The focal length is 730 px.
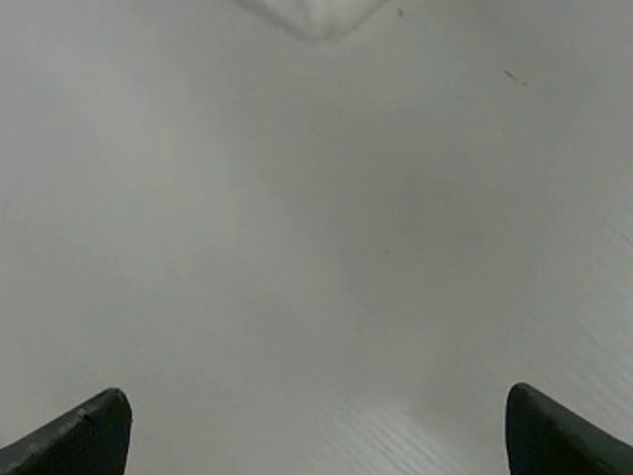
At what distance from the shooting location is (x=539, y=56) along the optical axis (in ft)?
0.954

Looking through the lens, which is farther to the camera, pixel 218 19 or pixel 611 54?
pixel 218 19

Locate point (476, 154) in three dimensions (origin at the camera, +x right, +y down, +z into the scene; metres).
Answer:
(0.063, -0.032, 0.293)

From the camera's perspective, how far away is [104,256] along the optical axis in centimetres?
32.6

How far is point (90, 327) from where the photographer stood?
325mm

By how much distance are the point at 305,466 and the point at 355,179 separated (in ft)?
0.399

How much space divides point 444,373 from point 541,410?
16.5 centimetres

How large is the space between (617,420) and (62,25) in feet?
0.960

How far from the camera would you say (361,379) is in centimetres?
29.6

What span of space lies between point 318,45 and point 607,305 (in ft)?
0.515

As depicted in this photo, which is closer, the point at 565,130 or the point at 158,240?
the point at 565,130

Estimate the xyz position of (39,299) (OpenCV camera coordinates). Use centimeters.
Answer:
(-12.7, 2.9, 33.2)

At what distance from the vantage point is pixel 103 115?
0.332m

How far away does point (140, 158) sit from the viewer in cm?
32.6

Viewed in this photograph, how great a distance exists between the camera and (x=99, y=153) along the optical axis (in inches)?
13.04

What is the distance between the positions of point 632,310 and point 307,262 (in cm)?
12.9

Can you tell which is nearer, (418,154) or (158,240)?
(418,154)

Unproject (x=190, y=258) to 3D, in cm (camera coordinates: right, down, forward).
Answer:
(-5.5, 1.0, 31.7)

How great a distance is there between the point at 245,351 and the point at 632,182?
0.168 metres

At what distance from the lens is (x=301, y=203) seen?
1.009ft

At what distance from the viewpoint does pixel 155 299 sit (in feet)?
1.048
